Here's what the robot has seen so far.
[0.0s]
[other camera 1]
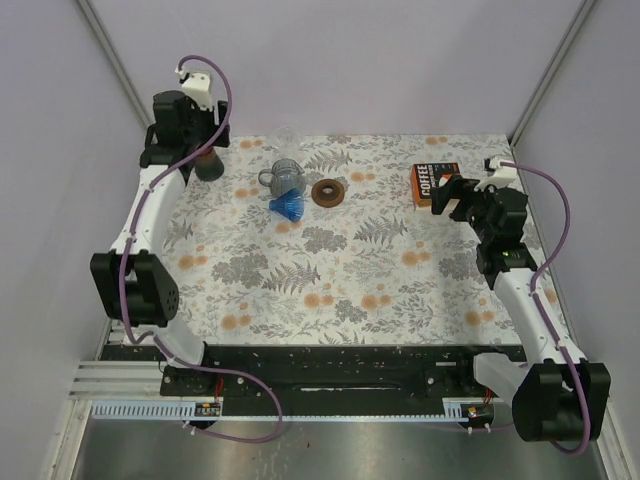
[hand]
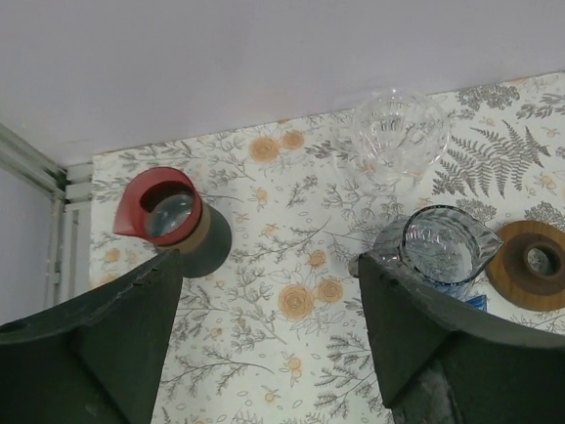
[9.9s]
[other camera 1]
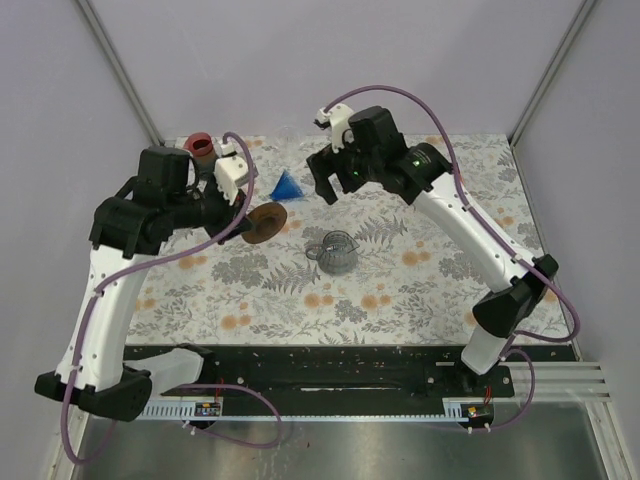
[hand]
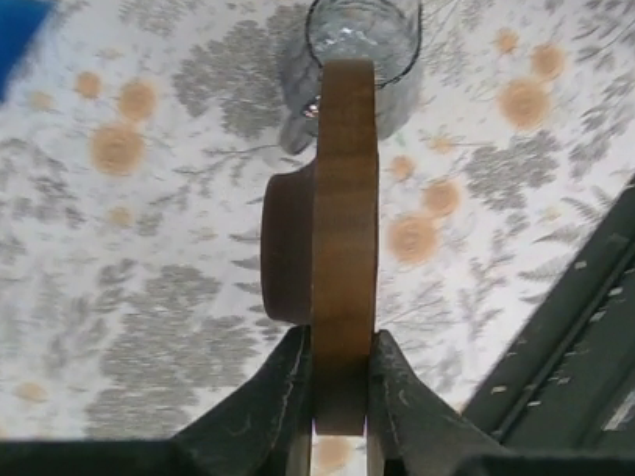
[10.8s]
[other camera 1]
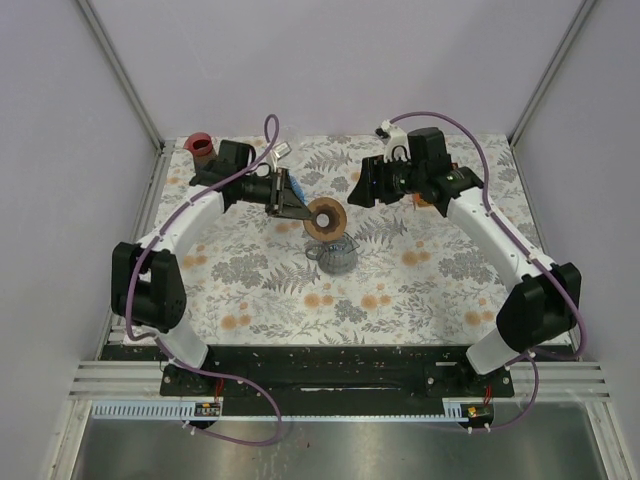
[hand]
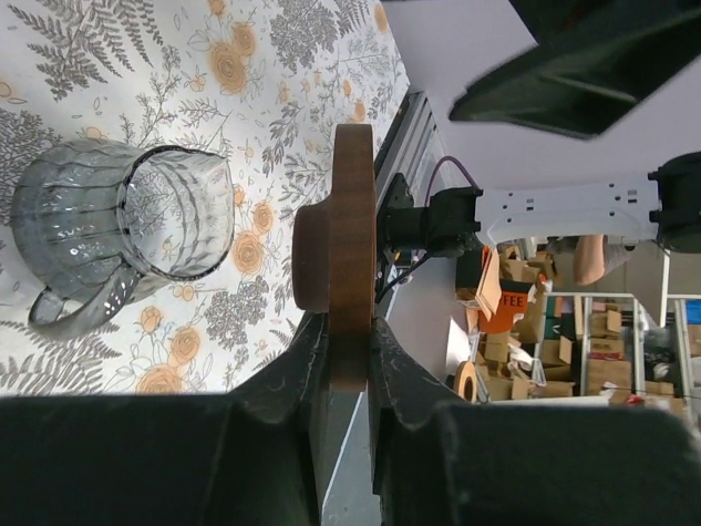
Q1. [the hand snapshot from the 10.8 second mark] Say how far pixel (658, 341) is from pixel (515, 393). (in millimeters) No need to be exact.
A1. Around 1427 mm.

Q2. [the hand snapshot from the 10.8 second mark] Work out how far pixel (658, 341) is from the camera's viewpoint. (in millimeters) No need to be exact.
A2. Around 3612 mm.

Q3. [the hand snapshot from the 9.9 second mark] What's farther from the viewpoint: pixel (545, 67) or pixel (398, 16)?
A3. It would be pixel (545, 67).

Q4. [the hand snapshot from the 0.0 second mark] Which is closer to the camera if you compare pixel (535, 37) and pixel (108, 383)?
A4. Pixel (108, 383) sits closer.

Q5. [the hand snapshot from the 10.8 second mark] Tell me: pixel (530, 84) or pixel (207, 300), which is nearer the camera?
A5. Should be pixel (530, 84).

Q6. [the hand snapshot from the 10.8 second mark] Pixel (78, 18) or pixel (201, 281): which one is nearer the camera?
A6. That would be pixel (78, 18).

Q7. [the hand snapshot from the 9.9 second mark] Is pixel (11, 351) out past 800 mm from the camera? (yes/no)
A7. No.

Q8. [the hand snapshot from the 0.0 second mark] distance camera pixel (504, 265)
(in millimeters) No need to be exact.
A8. 416 mm, roughly.

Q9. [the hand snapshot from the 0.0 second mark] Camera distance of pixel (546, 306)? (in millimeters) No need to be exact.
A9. About 402 mm from the camera.

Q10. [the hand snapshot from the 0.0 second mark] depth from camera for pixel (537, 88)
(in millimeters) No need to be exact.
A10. Its depth is about 511 mm.

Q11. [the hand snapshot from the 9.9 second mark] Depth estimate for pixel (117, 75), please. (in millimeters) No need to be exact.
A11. Roughly 482 mm.

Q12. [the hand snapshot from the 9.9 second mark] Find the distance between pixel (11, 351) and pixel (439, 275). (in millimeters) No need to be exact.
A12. The distance is about 329 mm.

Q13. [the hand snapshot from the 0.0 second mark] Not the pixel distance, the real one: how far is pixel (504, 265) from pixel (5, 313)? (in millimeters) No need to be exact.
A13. Somewhere around 553 mm.

